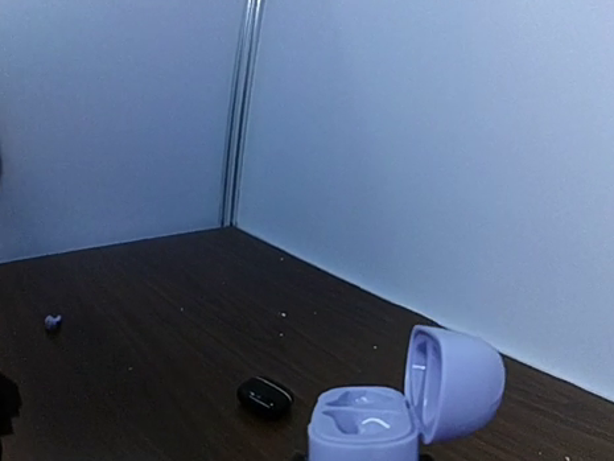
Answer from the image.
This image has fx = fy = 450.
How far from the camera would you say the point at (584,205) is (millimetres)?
502 mm
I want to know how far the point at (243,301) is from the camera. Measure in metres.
0.649 m
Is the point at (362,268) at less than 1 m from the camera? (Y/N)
Y
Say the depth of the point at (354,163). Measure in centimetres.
76.4 cm
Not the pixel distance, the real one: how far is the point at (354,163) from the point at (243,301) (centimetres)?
30.4 cm
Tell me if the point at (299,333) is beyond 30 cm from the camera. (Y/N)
Y
